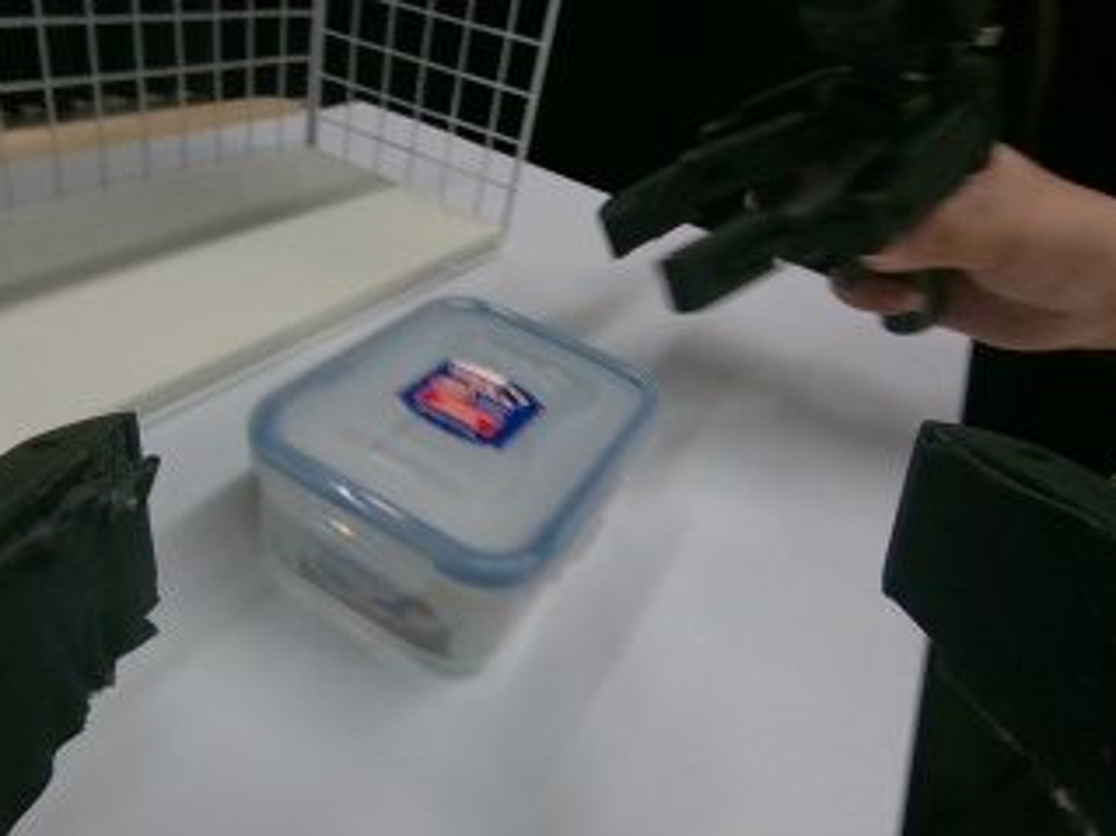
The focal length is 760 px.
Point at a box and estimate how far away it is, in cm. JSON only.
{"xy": [446, 445], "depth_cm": 21.1}
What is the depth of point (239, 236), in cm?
37.5
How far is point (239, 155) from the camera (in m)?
0.462
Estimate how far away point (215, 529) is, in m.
0.239
